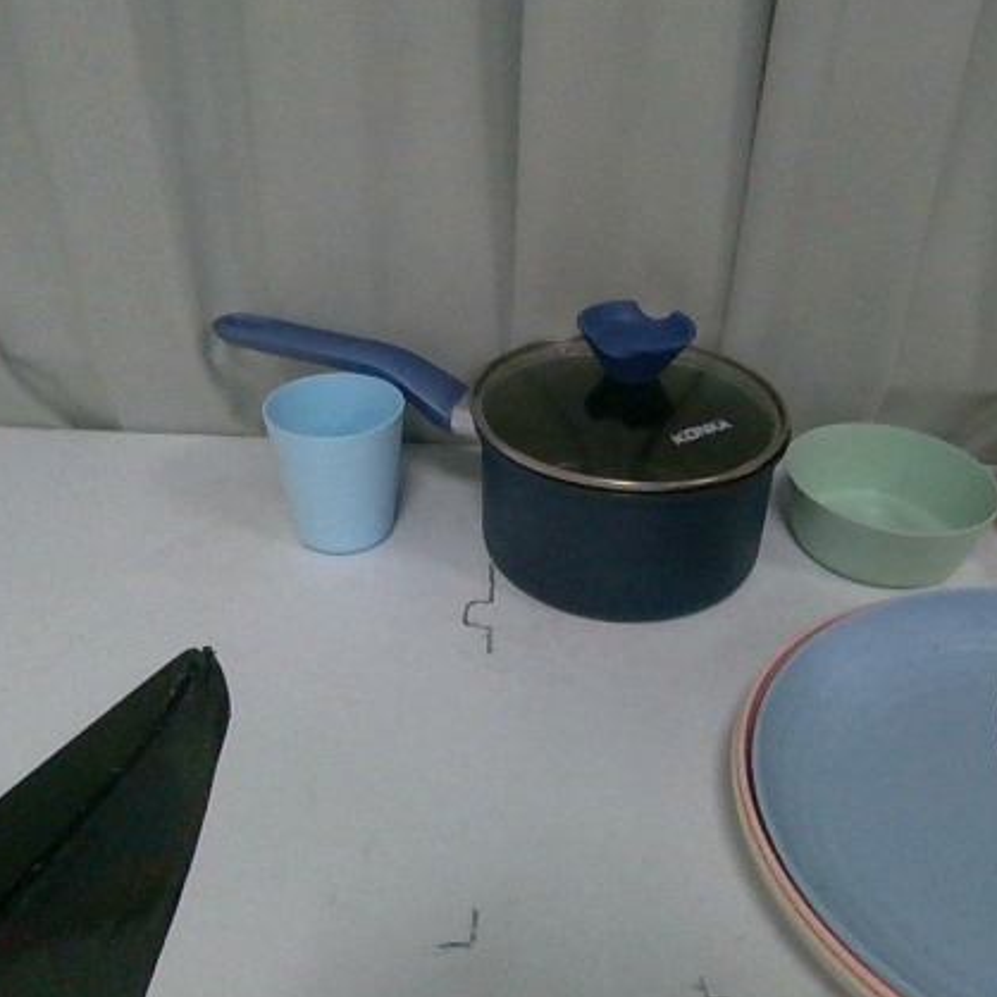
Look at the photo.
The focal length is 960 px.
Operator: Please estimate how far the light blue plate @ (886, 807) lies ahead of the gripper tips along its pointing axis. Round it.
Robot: Roughly 19 cm ahead of the tips.
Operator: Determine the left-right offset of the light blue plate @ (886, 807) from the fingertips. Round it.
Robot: Probably 15 cm right.
